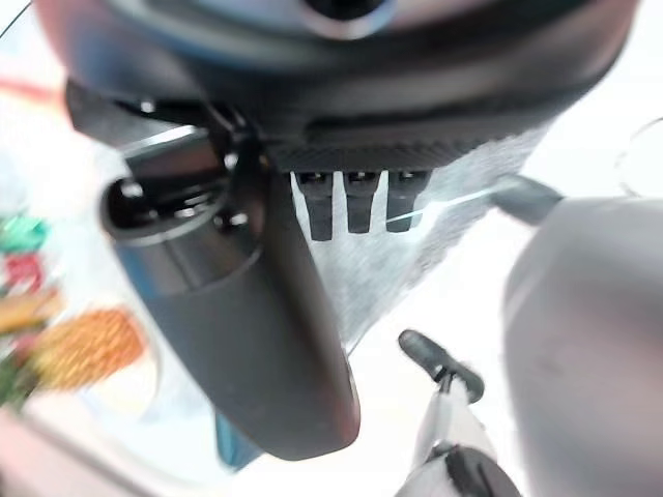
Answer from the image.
Okay, the surface at <277, 307> versus the surface at <88, 17>: which one's closer to the camera? -> The surface at <88, 17>
Estimate the real-world distance between the surface at <190, 253> and the surface at <459, 125>. A rough figure will do. Spell it out. -> Fifty millimetres
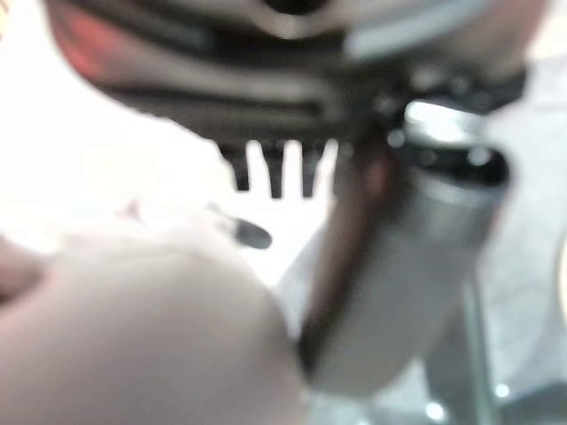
Okay, the surface at <309, 164> versus the surface at <330, 328>: which one's closer to the camera? -> The surface at <330, 328>
Estimate the real-world distance between the surface at <436, 332> and the surface at <330, 328>. A rough figure will do. Spell it out. -> Twenty-eight millimetres
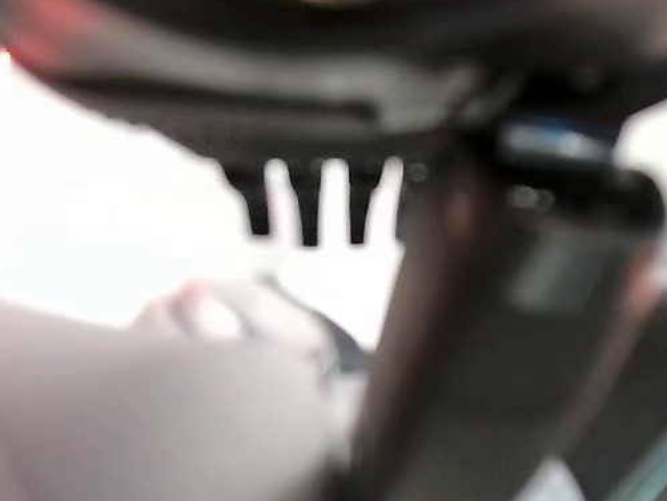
Okay, the surface at <322, 129> versus the surface at <284, 461>: which one's closer to the camera? -> The surface at <322, 129>
Estimate the real-world distance between the surface at <284, 461> and the surface at <5, 341>. A rough figure will do. Spell it out. -> Sixty-eight millimetres
